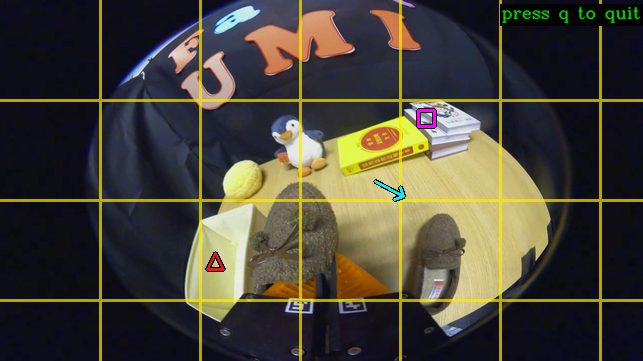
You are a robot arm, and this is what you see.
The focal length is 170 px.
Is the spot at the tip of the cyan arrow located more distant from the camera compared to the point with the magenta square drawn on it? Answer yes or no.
no
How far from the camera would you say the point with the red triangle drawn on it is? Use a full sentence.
The point with the red triangle drawn on it appears at a camera distance of 0.314 metres.
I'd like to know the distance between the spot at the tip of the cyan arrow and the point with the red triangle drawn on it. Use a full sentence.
From the spot at the tip of the cyan arrow to the point with the red triangle drawn on it it is 0.516 metres.
